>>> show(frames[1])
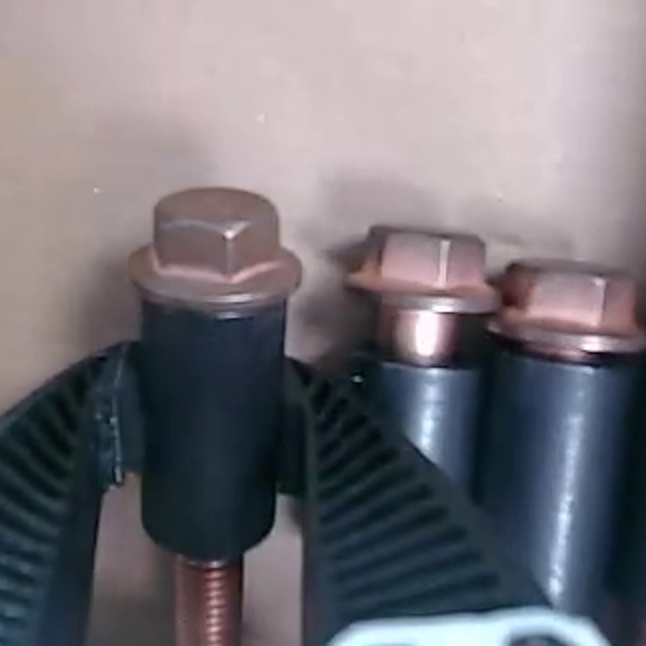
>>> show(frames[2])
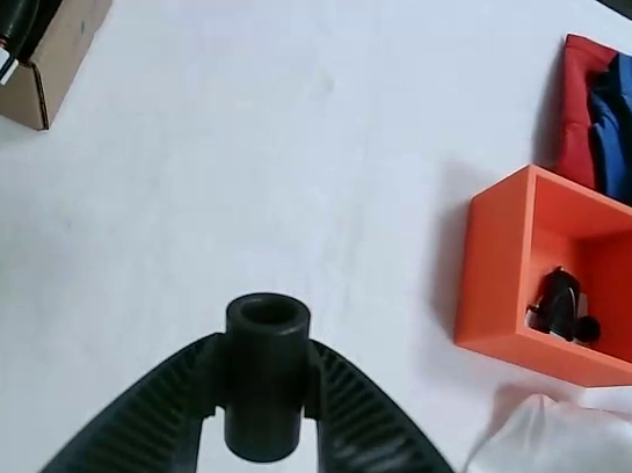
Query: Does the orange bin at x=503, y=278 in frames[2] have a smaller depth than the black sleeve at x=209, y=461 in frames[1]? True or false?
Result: false
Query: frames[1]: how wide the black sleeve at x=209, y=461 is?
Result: about 1.9 cm
